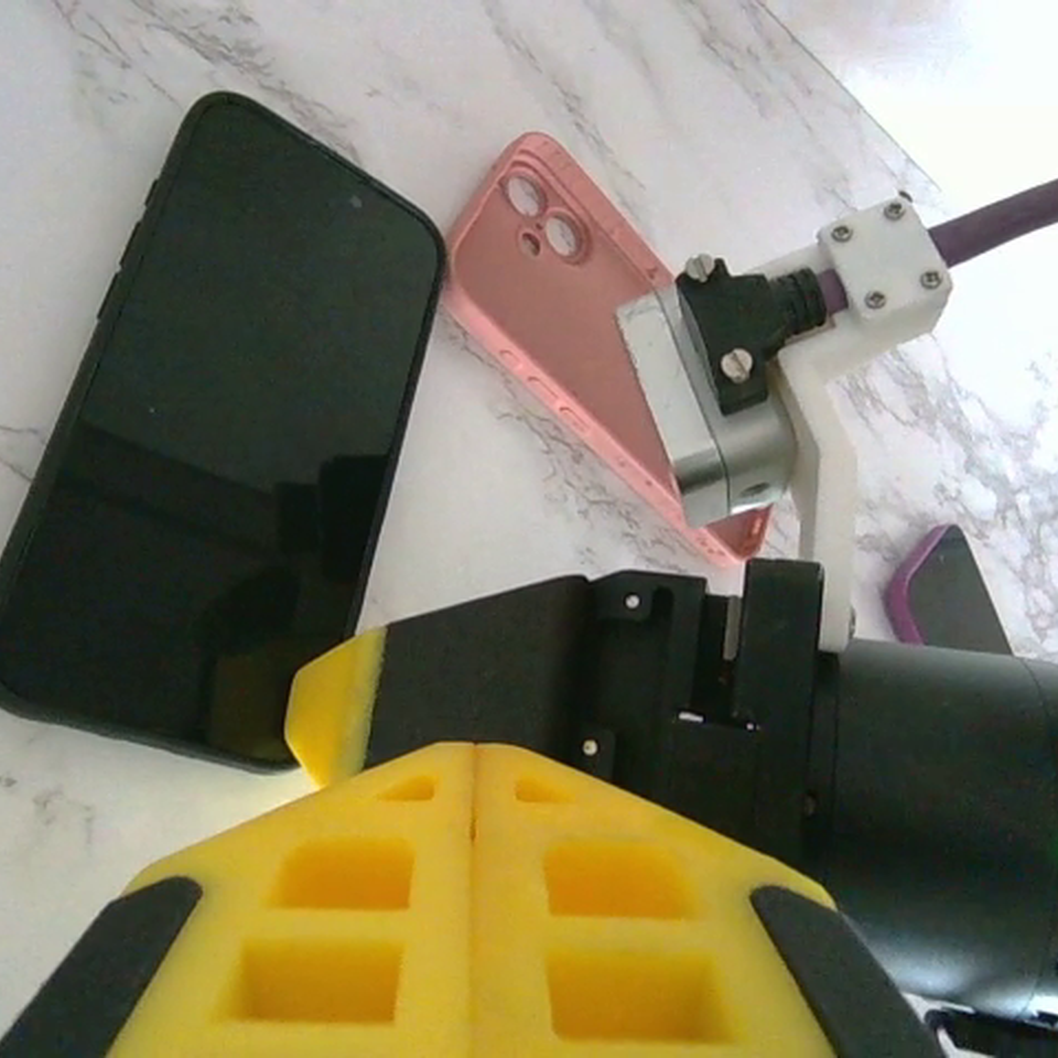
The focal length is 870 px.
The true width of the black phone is 7.3 cm.
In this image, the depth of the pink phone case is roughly 27.8 cm.
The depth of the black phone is 18.8 cm.
